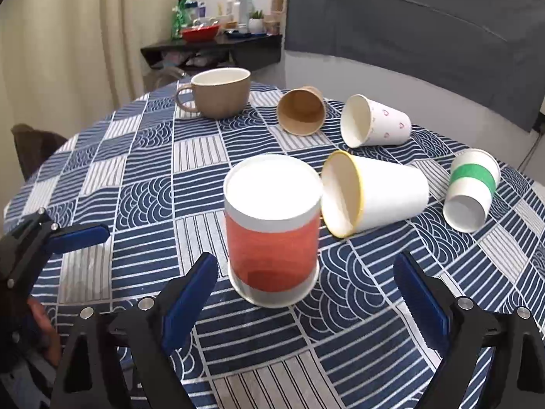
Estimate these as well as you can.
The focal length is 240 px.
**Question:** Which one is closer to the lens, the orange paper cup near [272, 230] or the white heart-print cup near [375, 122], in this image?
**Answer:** Looks like the orange paper cup.

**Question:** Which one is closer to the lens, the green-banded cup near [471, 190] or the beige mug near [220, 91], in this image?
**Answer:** Looks like the green-banded cup.

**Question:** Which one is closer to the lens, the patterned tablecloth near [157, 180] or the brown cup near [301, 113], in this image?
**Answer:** Looks like the patterned tablecloth.

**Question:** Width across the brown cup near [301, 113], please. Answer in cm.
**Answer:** Close to 7.2 centimeters.

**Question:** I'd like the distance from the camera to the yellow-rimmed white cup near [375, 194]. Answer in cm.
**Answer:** Approximately 17.6 centimeters.

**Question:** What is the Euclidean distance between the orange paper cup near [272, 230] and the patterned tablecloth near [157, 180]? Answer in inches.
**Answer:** Looks like 8.3 inches.

